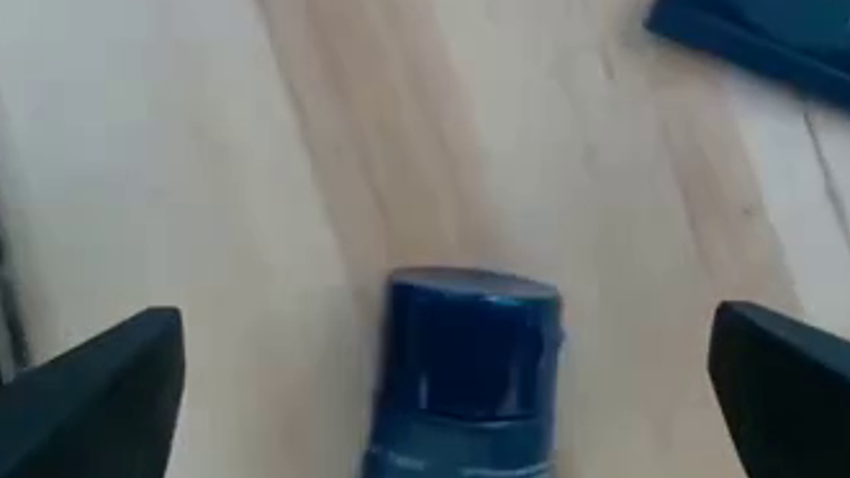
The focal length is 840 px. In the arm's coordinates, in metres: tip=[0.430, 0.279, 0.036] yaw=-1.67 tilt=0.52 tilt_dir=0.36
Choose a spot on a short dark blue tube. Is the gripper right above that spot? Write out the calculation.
Short dark blue tube: at (445, 458)
Going straight down, the gripper lands at: (484, 352)
Gap right in the image ≈ -0.005 m
Gap up in the image ≈ -0.016 m
Image right, in the arm's axes = (cos(yaw), sin(yaw)) = (cos(-1.67), sin(-1.67)) = (-0.099, -0.995)
Image up, in the arm's axes = (-sin(yaw), cos(yaw)) = (0.995, -0.099)
Move = gap right × image right + gap up × image up = -0.005 × (-0.099, -0.995) + (-0.016) × (0.995, -0.099) = (-0.015, 0.007) m
Target = tip + move = (0.430, 0.279) + (-0.015, 0.007) = (0.415, 0.286) m
Distance to move = √((-0.015)² + 0.007²) = 0.017 m
Lined up (within 0.02 m)? 0.017 < 0.02, so yes
